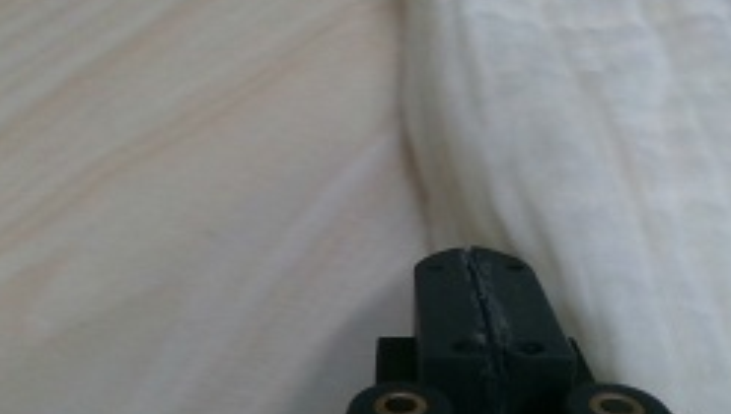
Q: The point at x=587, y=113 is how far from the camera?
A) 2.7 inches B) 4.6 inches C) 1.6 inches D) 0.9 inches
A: B) 4.6 inches
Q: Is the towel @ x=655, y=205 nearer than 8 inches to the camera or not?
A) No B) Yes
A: B) Yes
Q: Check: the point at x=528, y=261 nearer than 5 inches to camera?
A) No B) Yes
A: B) Yes
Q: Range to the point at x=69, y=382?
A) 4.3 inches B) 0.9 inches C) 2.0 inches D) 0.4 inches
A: A) 4.3 inches
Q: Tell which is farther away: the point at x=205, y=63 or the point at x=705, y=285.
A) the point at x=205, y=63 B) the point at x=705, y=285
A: A) the point at x=205, y=63
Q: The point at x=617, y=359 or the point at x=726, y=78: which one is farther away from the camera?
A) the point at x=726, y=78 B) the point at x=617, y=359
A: A) the point at x=726, y=78
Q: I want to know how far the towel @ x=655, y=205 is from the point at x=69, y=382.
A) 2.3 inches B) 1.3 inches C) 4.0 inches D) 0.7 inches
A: C) 4.0 inches
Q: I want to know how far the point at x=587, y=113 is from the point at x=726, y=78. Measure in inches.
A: 1.3 inches
